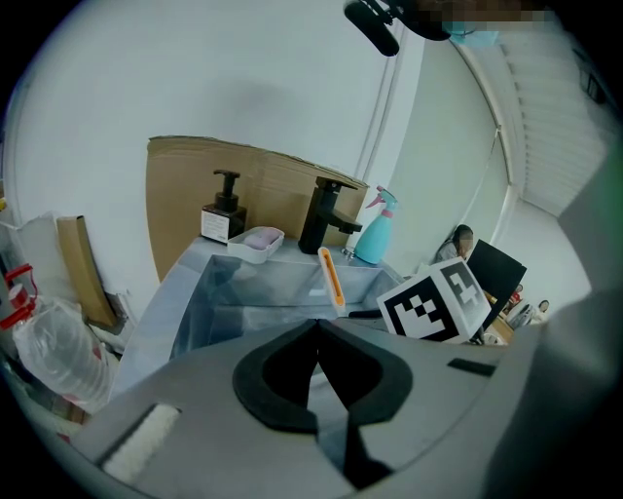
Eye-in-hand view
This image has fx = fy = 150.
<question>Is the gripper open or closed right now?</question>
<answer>It looks closed, with the tips together.</answer>
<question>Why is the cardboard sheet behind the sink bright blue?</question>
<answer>It isn't blue; it's brown.</answer>
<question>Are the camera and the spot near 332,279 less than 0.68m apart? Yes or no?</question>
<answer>Yes.</answer>
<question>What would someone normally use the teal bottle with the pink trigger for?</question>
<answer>It is normally used to spray liquid, such as water or a cleaner.</answer>
